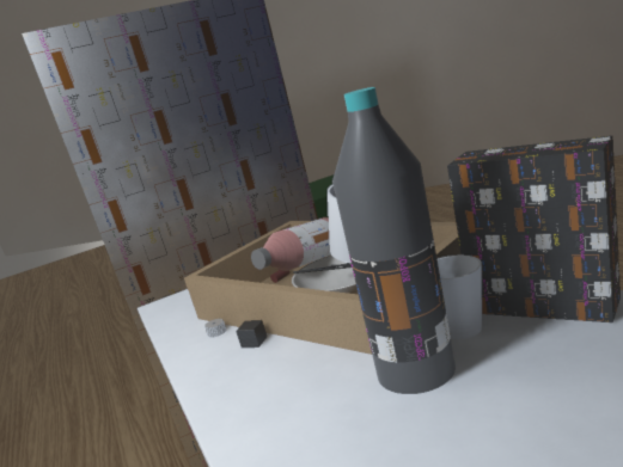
the cup near (462, 294) camera depth - 63.2 cm.
camera-to-box near (542, 227) distance - 62.0 cm.
line length the surface at (355, 319) to the block near (251, 333) - 16.6 cm.
the block near (251, 333) z distance from camera - 75.8 cm.
the bottle near (392, 251) depth from viewpoint - 52.9 cm.
depth of the surface at (481, 222) - 65.9 cm.
